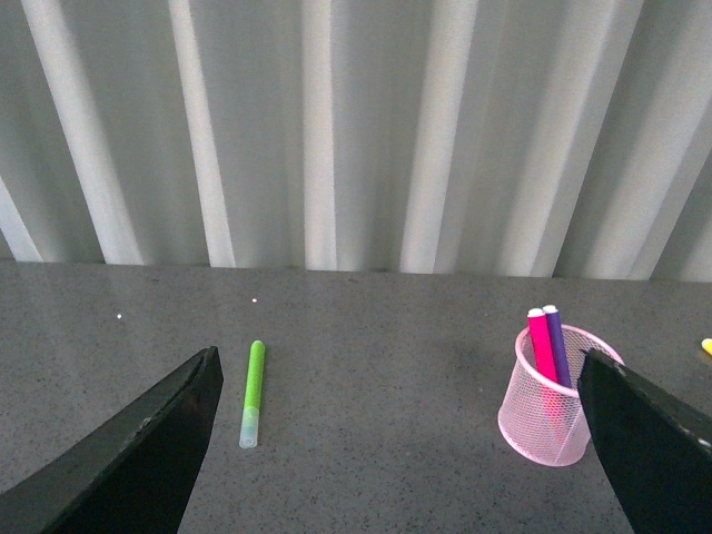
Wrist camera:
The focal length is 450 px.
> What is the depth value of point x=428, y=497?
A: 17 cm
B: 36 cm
B
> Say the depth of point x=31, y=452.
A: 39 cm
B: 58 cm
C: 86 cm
A
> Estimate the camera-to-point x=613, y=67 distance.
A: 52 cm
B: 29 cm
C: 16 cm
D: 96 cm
A
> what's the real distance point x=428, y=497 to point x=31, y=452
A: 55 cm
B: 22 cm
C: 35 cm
C
